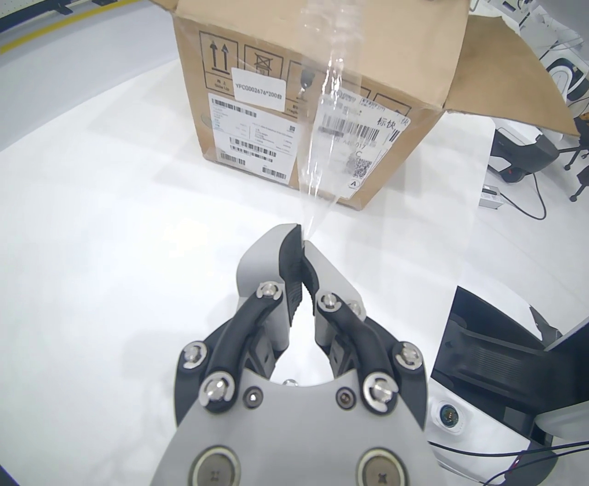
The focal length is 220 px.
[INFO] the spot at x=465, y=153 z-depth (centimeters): 45
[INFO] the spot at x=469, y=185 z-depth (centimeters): 42
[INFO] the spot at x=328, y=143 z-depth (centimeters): 14
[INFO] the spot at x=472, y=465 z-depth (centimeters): 48
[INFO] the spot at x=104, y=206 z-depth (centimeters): 25
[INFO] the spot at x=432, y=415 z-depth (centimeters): 50
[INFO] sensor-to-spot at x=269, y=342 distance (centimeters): 9
